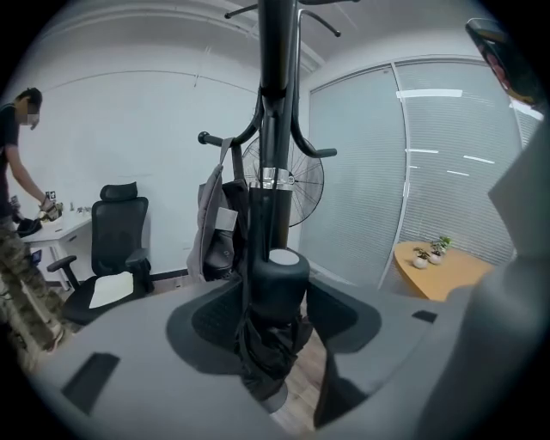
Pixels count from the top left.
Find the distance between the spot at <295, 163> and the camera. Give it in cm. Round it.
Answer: Its depth is about 98cm.
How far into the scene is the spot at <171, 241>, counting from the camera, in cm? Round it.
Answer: Close to 110cm.
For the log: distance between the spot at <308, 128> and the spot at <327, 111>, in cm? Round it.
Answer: About 32cm apart.
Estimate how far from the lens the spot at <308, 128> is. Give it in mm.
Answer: Approximately 1434mm.
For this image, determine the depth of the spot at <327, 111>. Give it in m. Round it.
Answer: 1.19m or so.
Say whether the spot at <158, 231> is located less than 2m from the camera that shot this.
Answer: Yes
